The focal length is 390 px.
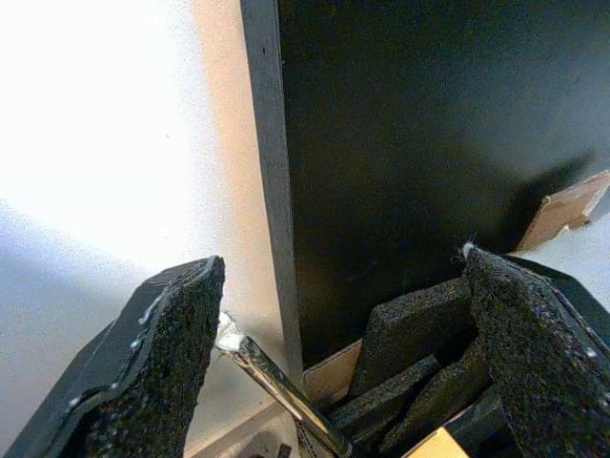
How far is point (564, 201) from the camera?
45.3 cm

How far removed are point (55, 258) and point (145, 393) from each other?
0.267 m

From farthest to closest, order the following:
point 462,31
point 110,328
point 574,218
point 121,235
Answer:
point 574,218
point 121,235
point 462,31
point 110,328

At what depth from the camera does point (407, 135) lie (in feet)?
0.824

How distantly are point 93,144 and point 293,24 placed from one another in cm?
15.8

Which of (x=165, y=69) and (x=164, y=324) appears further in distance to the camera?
(x=165, y=69)

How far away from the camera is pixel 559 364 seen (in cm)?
6.7

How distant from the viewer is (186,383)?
83 millimetres

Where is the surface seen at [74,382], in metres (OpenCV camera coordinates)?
(-0.038, 0.025, 0.062)

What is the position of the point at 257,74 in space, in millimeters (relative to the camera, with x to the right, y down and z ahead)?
(-27, -81, 202)

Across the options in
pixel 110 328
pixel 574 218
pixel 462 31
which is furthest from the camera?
pixel 574 218

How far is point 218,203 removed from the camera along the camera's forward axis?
0.331 metres

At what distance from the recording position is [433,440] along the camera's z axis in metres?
0.426

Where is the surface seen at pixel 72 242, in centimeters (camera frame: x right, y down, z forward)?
(-17.3, 1.0, 28.1)

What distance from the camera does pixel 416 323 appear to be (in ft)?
1.321

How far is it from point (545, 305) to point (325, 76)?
0.152m

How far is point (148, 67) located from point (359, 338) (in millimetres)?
322

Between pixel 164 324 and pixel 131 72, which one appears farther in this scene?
pixel 131 72

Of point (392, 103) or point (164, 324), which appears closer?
point (164, 324)

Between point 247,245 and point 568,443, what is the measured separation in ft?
1.093

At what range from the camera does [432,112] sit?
25.0 centimetres

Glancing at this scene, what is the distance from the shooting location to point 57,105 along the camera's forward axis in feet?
0.723

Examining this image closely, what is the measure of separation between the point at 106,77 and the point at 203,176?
0.099 meters
